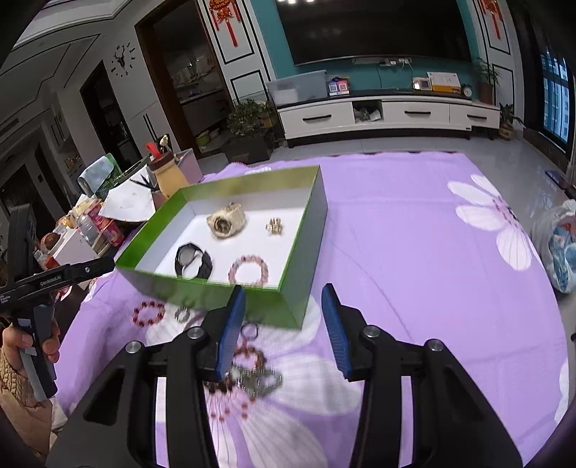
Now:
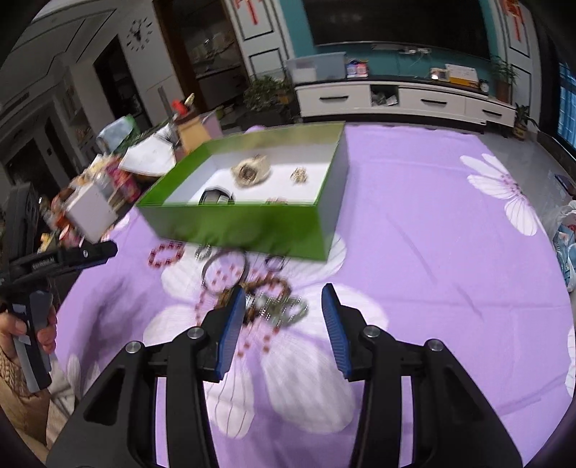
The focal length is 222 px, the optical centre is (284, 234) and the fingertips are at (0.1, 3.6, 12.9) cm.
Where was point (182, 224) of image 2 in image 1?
[160, 284]
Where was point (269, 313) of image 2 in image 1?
[244, 385]
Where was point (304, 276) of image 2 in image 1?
[278, 345]
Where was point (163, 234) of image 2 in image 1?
[144, 291]
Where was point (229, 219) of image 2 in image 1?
[203, 283]
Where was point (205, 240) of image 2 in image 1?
[182, 302]
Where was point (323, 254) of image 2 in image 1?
[296, 322]
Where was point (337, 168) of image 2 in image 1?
[311, 217]
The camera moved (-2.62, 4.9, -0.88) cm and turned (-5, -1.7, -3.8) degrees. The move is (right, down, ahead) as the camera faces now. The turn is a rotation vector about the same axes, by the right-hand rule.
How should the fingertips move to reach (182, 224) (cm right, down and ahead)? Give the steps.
Same point in image 1: (160, 284)
Lens distortion: too large to triangulate
Depth ≈ 26.0 cm
Right of the camera ≈ -13.0 cm
Down from the camera ≈ -1.2 cm
Offset = (right, down, depth) - fingertips = (-13.0, -1.2, 26.0) - (0.1, 3.6, 12.9) = (-13.1, -4.8, 13.1) cm
Would closing now pinch that exact spot? no
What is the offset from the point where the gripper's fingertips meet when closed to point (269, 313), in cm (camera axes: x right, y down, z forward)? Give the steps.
Same point in image 1: (244, 385)
Lens distortion: too large to triangulate
Depth ≈ 18.3 cm
Right of the camera ≈ -1.3 cm
Down from the camera ≈ 6.9 cm
Offset = (right, down, depth) - fingertips = (-1.3, 6.9, 18.3) - (0.1, 3.6, 12.9) = (-1.4, 3.3, 5.4) cm
Would closing now pinch that exact spot? no
